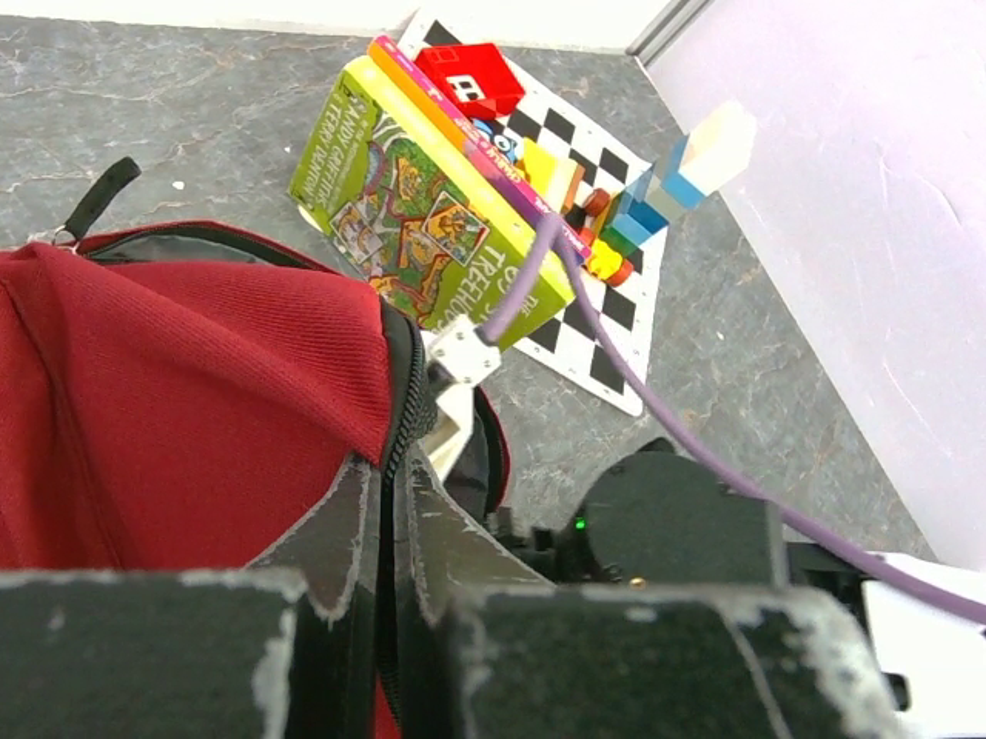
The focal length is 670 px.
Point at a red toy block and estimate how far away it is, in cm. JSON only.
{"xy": [467, 70], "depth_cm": 65.7}
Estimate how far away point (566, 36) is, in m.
0.77
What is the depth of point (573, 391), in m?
0.56
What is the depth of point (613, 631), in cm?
3.2
